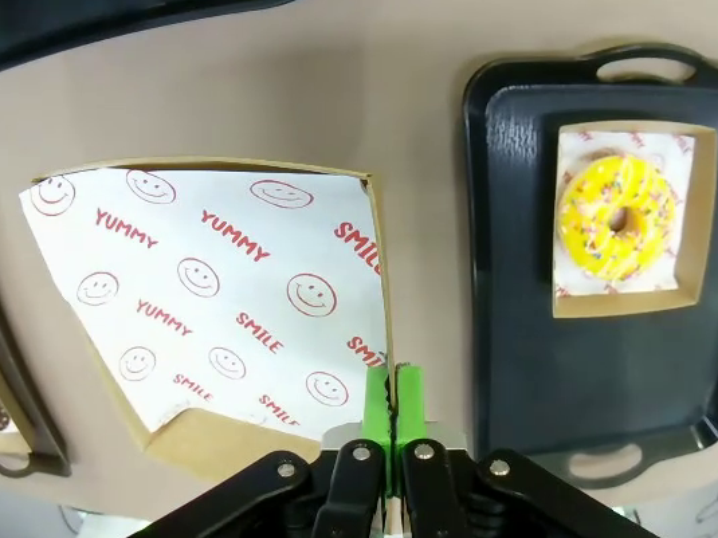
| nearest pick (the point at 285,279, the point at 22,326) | the point at 285,279 |
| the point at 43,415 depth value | 48 centimeters |
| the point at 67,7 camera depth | 31 centimeters |
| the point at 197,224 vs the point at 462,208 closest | the point at 197,224 |
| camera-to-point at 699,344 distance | 39 centimeters |
